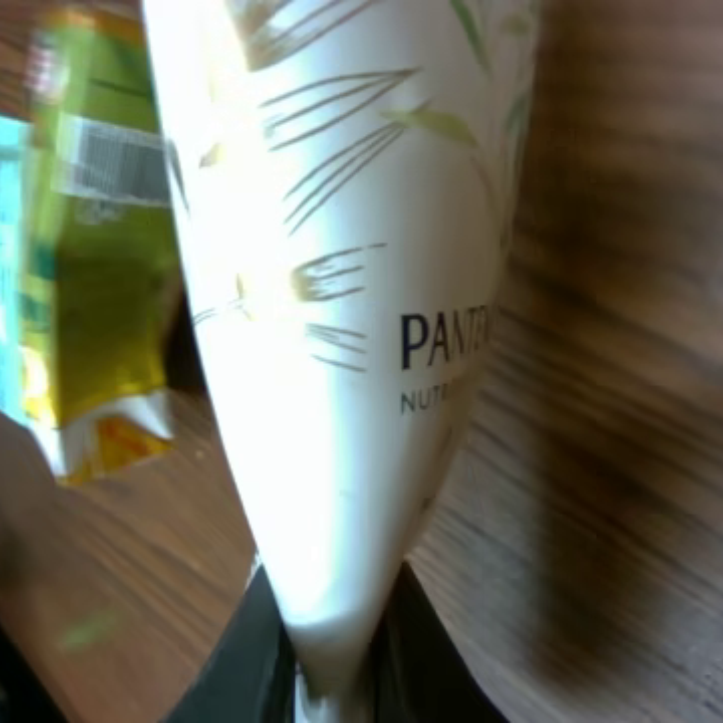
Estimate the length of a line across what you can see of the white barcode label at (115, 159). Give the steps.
True size ≈ 1.8 cm
Edge pixels: (111, 199), (120, 127)
Apparent size = √((120 − 111)² + (199 − 127)²) = 73 px
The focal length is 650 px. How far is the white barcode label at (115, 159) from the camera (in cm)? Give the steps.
Distance from the camera = focal length × true size / apparent size = 650 × 1.8 / 73 = 16.0 cm
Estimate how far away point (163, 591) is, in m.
0.284
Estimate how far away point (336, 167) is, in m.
0.066
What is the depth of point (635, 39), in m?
0.123
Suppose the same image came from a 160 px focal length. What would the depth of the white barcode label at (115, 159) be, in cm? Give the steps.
Distance from the camera = focal length × true size / apparent size = 160 × 1.8 / 73 = 3.9 cm
